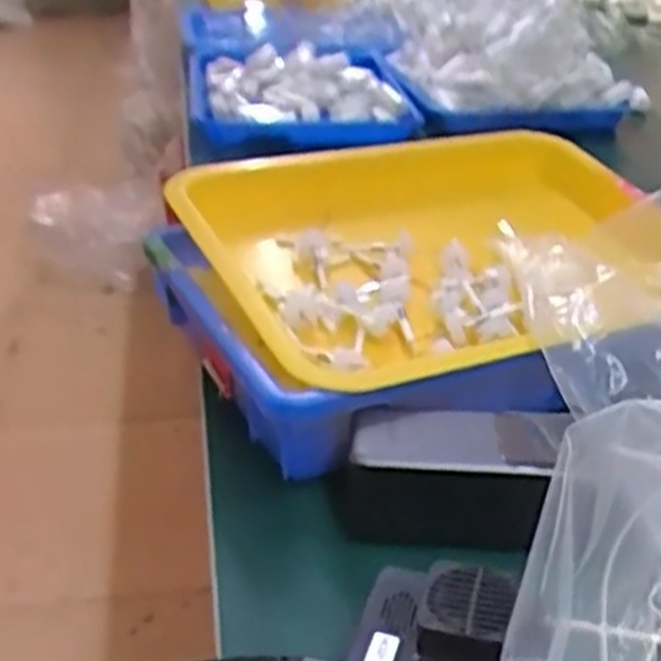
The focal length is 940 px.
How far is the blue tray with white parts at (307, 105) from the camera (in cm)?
107.4
